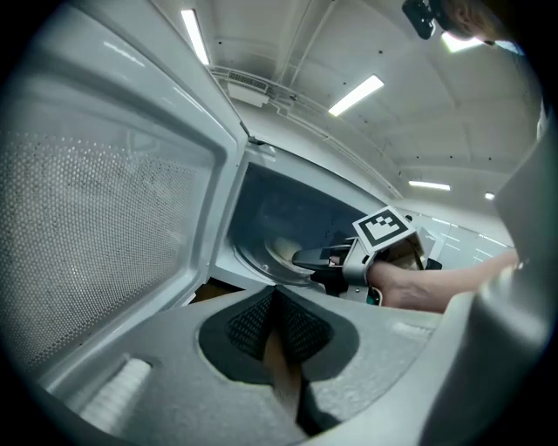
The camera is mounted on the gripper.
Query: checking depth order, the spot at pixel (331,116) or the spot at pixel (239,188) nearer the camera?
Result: The spot at pixel (239,188)
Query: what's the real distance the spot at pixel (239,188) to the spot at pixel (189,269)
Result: 0.135 m
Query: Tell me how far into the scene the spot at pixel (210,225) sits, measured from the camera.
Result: 0.157 m
